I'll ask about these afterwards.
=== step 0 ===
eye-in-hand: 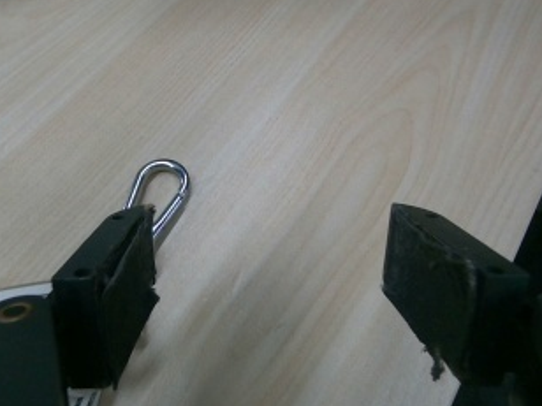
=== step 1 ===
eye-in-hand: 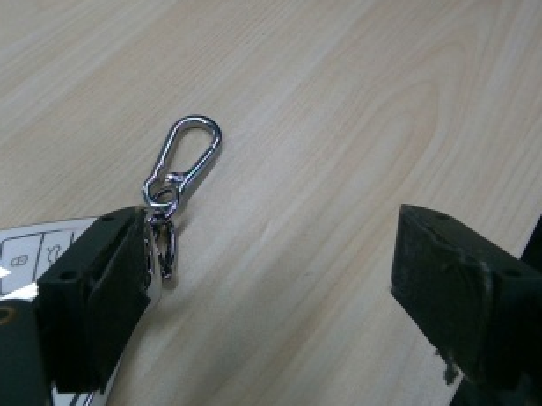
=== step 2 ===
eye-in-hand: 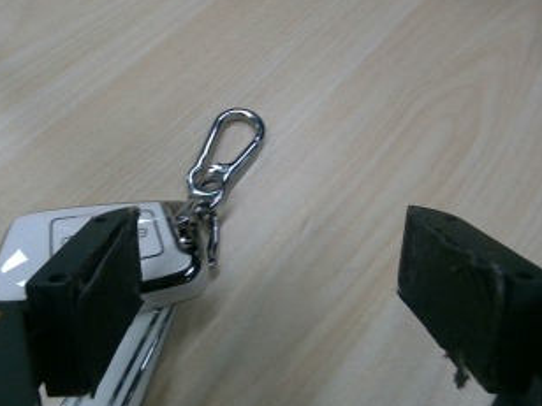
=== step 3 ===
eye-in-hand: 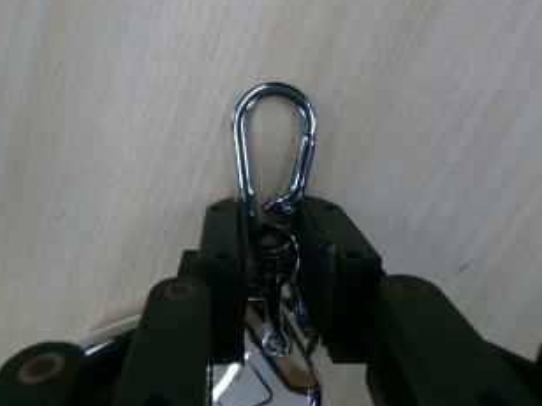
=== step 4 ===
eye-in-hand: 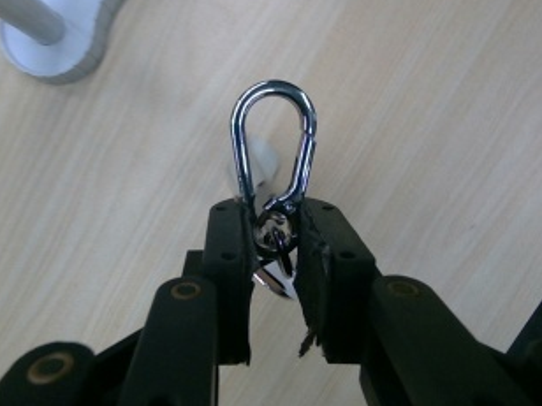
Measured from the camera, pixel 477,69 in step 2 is 184 mm away.
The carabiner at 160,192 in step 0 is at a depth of 149 mm.
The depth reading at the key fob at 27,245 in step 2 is 114 mm.
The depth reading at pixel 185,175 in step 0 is 150 mm.
